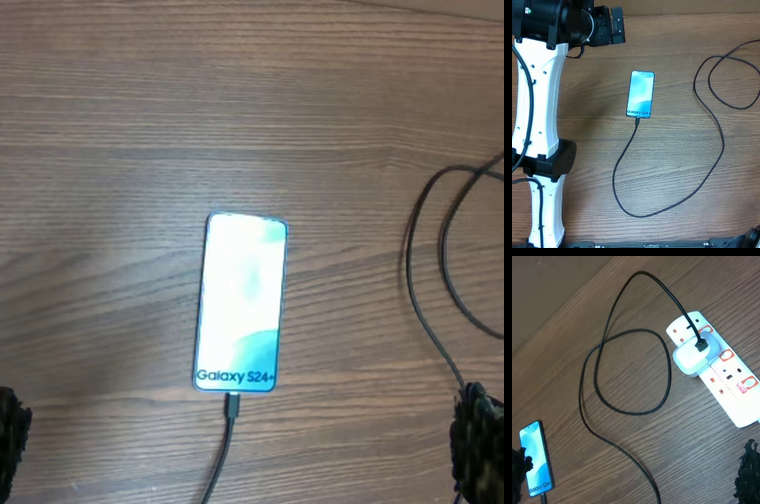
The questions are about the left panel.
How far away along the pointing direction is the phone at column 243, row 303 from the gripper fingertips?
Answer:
about 11.0 in
